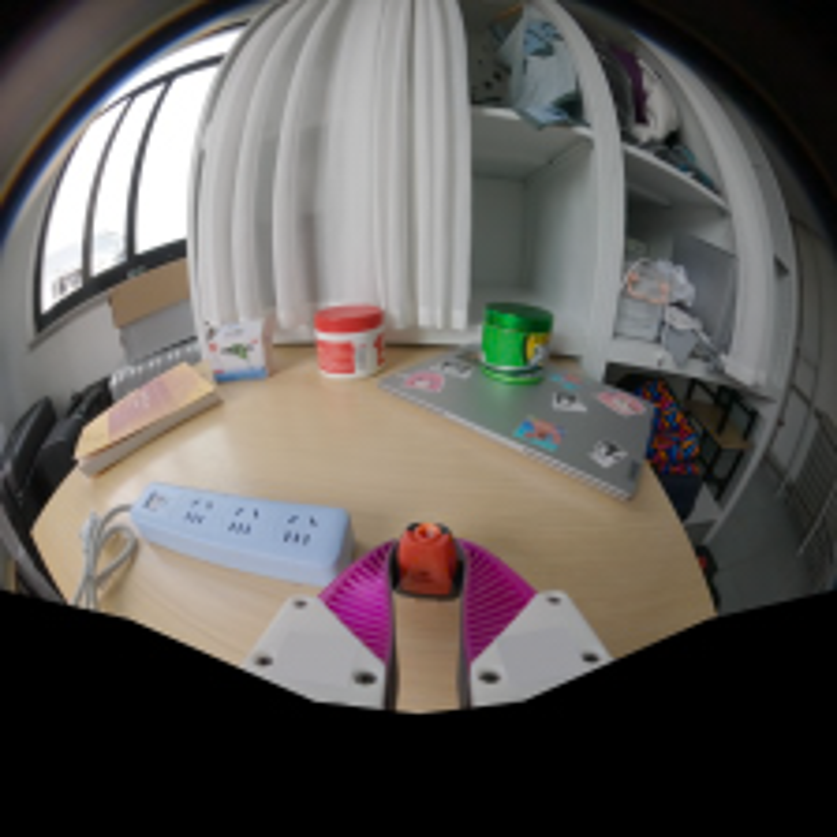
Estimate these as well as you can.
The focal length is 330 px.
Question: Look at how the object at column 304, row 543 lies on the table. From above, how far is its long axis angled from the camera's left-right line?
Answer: 1°

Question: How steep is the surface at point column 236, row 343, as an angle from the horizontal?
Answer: 82°

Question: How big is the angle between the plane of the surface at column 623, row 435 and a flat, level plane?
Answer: 1°

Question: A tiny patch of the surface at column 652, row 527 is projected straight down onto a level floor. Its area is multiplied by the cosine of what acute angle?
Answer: 0°

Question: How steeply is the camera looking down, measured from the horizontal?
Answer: 31°

